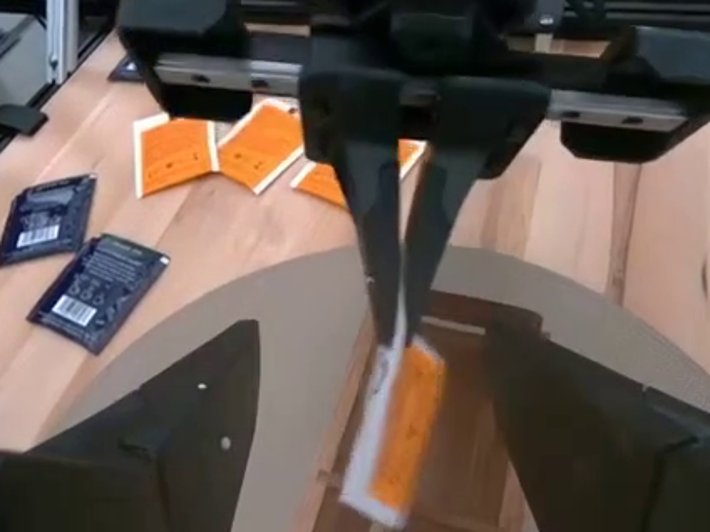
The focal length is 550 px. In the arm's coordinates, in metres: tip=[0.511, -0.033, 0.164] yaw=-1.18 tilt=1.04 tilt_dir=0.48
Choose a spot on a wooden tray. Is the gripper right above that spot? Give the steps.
Wooden tray: at (486, 516)
Where the gripper would land: (392, 425)
Offset right in the image: about 0.029 m
Offset up in the image: about -0.005 m
Image right, in the arm's axes = (cos(yaw), sin(yaw)) = (cos(-1.18), sin(-1.18)) = (0.381, -0.925)
Image up, in the arm's axes = (-sin(yaw), cos(yaw)) = (0.925, 0.381)
Move = offset right * image right + offset up * image up = 0.029 * (0.381, -0.925) + (-0.005) * (0.925, 0.381) = (0.006, -0.029) m
Goal = tip + move = (0.511, -0.033) + (0.006, -0.029) = (0.517, -0.062) m
Length of the move = sqrt(0.006^2 + (-0.029)^2) = 0.030 m
Lined up (within 0.02 m)? 0.030 >= 0.02, so no
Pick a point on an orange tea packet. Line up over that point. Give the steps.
Orange tea packet: at (315, 181)
Where the gripper would land: (392, 425)
Offset right in the image: about -0.043 m
Offset up in the image: about 0.218 m
Image right, in the arm's axes = (cos(yaw), sin(yaw)) = (cos(-1.18), sin(-1.18)) = (0.381, -0.925)
Image up, in the arm's axes = (-sin(yaw), cos(yaw)) = (0.925, 0.381)
Move = offset right * image right + offset up * image up = -0.043 * (0.381, -0.925) + 0.218 * (0.925, 0.381) = (0.185, 0.123) m
Goal = tip + move = (0.511, -0.033) + (0.185, 0.123) = (0.696, 0.090) m
Length of the move = sqrt(0.185^2 + 0.123^2) = 0.222 m
Lined up before moving (within 0.02 m)? 0.222 >= 0.02, so no
